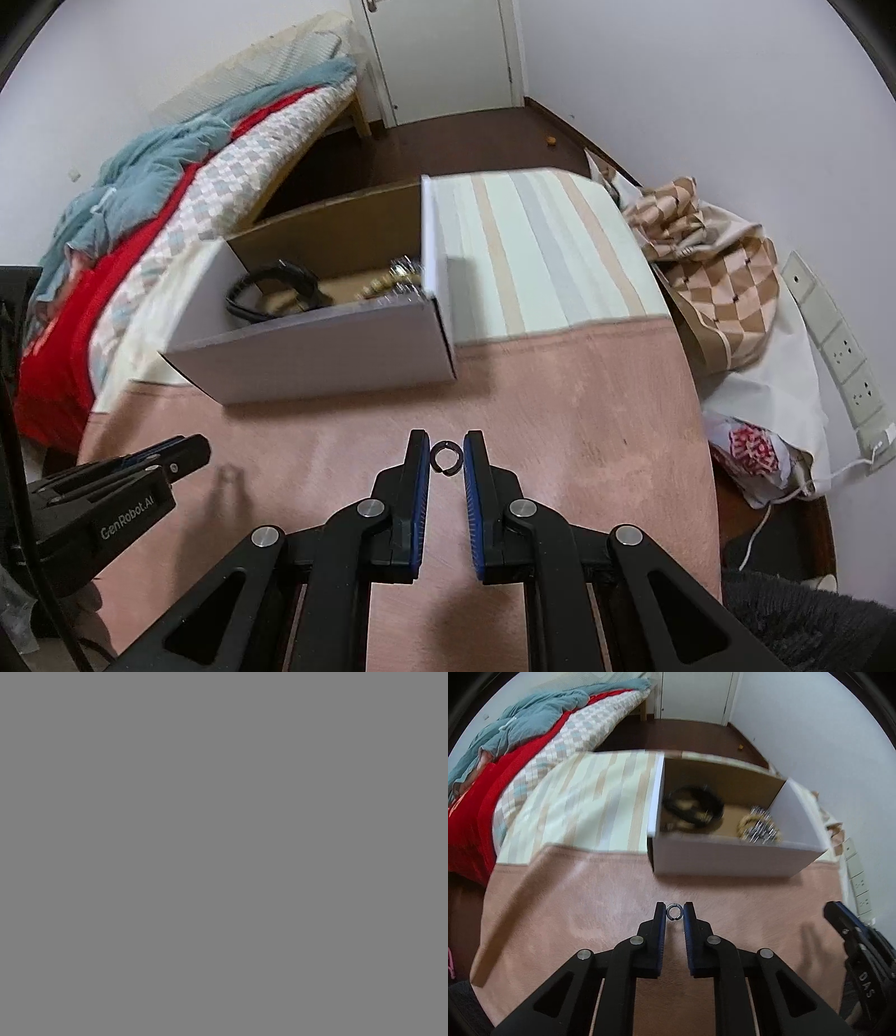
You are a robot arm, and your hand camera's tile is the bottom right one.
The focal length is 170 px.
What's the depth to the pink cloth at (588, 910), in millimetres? Maybe 152 millimetres.
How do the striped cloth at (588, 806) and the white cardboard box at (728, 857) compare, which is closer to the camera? The white cardboard box, I think.
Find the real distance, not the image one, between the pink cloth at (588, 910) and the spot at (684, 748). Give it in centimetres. Just about 140 centimetres.
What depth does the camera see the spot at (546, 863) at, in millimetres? The depth is 150 millimetres.
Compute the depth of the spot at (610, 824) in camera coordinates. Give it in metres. Looks like 0.19 metres.
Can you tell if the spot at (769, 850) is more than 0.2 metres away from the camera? No.
